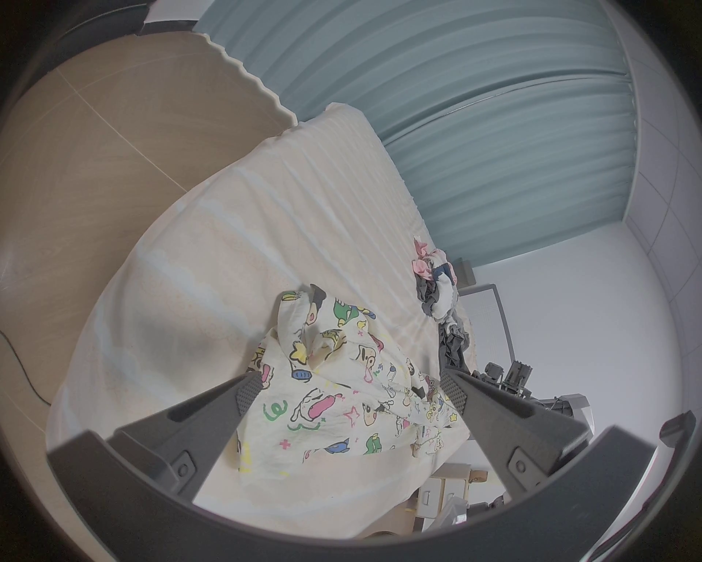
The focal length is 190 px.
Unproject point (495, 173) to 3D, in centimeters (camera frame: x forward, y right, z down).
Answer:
(112.2, 112.6, -83.3)

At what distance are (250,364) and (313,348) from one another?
5.6cm

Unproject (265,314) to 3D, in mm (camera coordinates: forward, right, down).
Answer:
(174, -82, 32)

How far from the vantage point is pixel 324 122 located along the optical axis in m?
0.45

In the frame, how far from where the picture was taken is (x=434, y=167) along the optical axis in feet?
4.00

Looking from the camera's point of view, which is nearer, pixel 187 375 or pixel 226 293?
pixel 187 375

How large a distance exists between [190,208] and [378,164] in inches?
29.69

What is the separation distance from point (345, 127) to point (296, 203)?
51.6 cm

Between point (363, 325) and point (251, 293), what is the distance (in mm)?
164

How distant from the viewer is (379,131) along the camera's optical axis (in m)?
1.07

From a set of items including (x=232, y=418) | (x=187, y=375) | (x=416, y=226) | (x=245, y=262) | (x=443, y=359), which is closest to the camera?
(x=232, y=418)

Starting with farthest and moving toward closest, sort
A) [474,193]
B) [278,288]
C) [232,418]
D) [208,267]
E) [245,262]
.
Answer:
[474,193], [278,288], [245,262], [208,267], [232,418]

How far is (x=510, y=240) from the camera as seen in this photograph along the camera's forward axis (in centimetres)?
160.8

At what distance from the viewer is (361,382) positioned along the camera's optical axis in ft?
0.60

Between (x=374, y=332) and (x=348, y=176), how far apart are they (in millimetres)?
368

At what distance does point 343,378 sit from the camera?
16.9 cm

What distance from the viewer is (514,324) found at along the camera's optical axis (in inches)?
56.28

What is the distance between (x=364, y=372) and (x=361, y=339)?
60 millimetres

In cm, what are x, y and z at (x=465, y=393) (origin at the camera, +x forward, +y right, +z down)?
(7.0, 5.3, 5.1)

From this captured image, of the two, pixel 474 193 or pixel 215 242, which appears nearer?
pixel 215 242

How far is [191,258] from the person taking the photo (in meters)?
0.13

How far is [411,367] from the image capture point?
1.114 feet

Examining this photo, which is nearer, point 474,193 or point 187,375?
point 187,375
